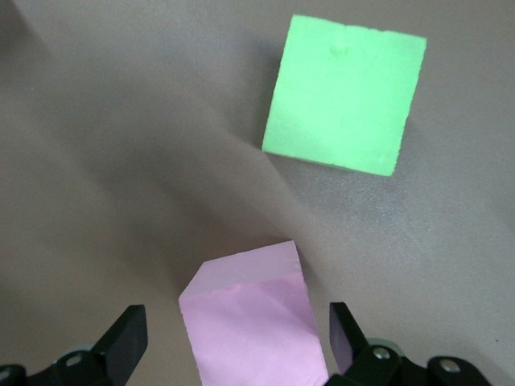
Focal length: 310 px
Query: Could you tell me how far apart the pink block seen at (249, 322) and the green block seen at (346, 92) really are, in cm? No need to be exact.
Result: 11 cm
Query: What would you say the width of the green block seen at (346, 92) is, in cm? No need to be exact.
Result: 6 cm
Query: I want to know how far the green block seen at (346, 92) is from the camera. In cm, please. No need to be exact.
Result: 13 cm
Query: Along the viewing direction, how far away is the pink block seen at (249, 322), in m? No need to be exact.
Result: 0.14 m
